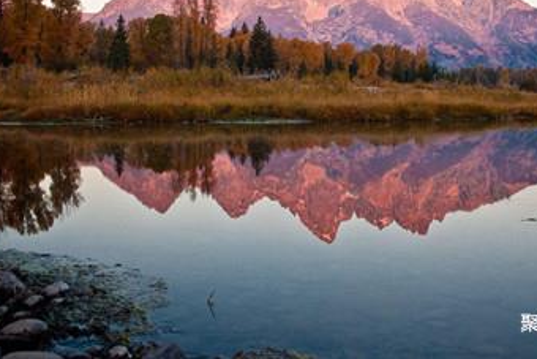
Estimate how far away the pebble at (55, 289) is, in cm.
636.3
